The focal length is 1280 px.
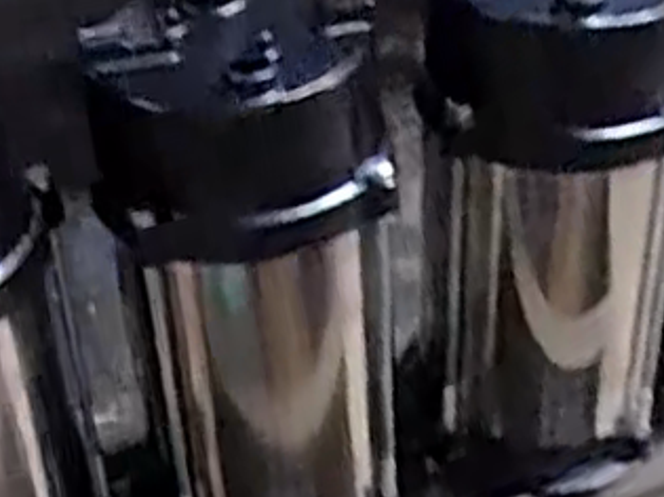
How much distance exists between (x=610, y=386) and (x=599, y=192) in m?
0.122

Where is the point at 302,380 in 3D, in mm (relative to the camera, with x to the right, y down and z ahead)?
(-15, 66, 651)

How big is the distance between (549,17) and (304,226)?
0.125 m

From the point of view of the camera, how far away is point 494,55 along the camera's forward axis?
1.677ft

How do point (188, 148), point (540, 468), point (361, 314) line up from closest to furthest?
point (188, 148), point (361, 314), point (540, 468)

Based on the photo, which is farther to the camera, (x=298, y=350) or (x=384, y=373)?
(x=298, y=350)

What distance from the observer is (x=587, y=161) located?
0.521 metres

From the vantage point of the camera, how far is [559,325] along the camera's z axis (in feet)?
2.112

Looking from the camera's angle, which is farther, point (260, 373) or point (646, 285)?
point (260, 373)

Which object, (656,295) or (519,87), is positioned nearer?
(519,87)

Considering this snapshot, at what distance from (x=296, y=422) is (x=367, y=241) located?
17.6 cm

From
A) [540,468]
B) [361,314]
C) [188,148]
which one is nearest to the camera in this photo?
[188,148]

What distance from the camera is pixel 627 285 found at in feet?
1.918

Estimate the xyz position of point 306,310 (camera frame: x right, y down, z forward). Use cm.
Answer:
(-1.2, 3.0, 62.0)

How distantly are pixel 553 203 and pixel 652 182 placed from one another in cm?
5.2

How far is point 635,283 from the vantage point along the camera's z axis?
1.916 ft

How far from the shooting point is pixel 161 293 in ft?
1.619

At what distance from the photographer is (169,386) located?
0.542 m

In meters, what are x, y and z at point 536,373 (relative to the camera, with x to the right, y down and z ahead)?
(0.098, 0.060, 0.616)

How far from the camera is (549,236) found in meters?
0.595

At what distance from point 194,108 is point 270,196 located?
0.049 m

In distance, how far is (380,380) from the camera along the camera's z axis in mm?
580

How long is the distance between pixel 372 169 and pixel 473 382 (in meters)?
0.166
